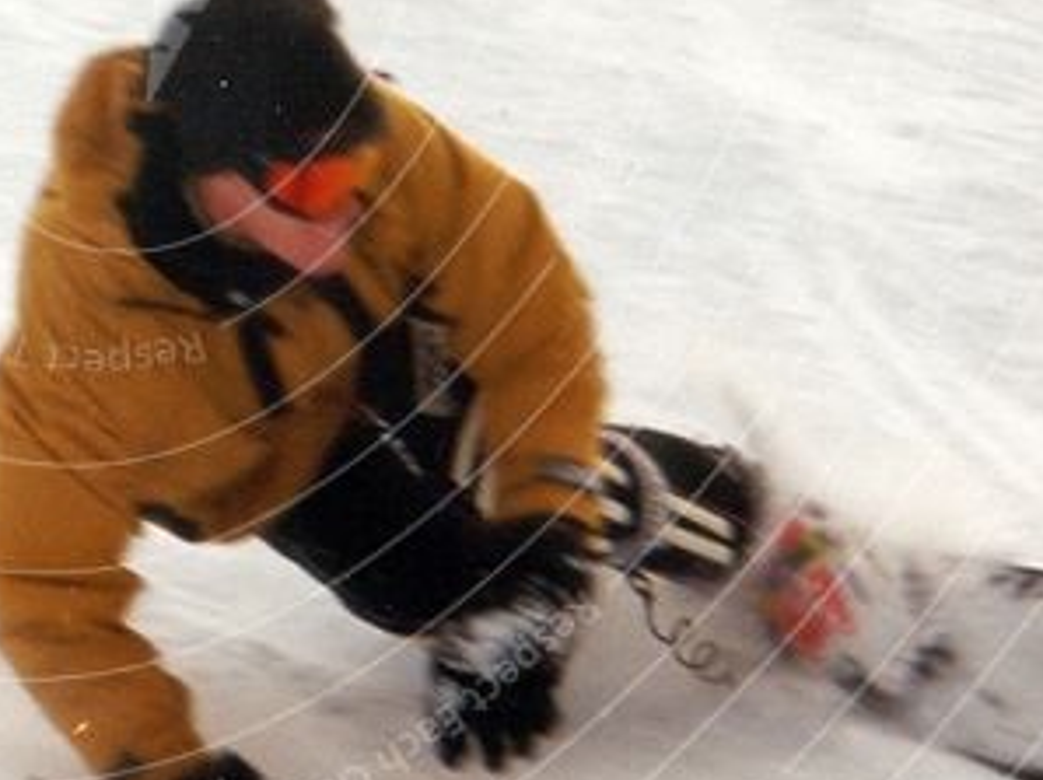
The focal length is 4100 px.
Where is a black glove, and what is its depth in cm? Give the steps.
Position in the image: (509, 645)
Opposite edges: (460, 764), (561, 522)
Size in the image = √((561 - 460)² + (764 - 522)²) = 262 px
Physical size ≈ 26.7 cm
Distance from the camera = focal length · physical size / size in the image = 4100 · 26.7 / 262 = 417.8 cm
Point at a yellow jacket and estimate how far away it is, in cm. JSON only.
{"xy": [239, 396], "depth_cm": 408.1}
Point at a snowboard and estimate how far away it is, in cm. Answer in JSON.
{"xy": [943, 638], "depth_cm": 436.1}
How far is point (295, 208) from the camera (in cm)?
392.9
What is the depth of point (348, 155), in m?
3.96
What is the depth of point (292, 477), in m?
4.17
